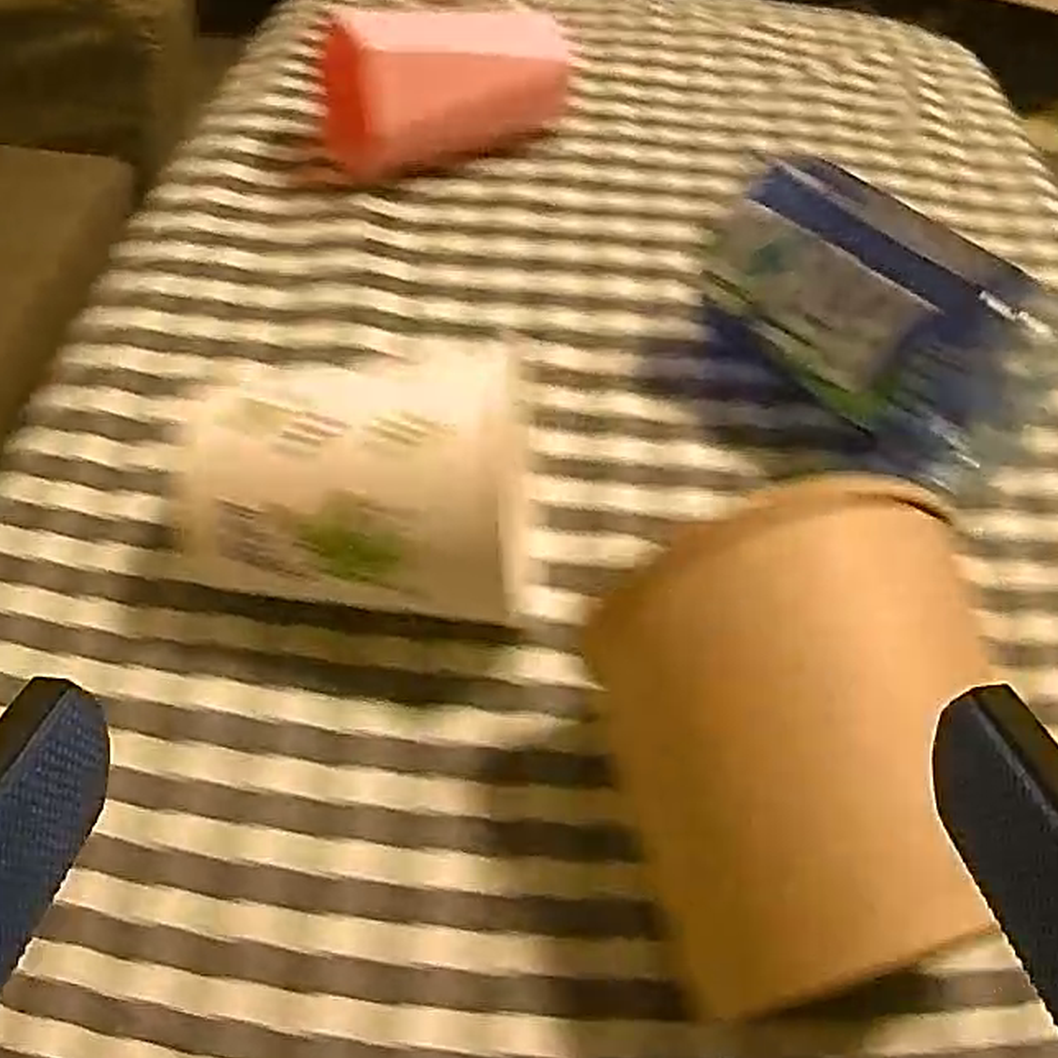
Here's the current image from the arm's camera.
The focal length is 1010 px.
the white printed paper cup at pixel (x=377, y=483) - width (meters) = 0.05
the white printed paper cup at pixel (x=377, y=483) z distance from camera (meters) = 0.22
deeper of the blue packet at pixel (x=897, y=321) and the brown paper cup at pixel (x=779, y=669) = blue packet
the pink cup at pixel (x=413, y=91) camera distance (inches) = 14
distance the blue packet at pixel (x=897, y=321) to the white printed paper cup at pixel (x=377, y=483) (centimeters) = 15
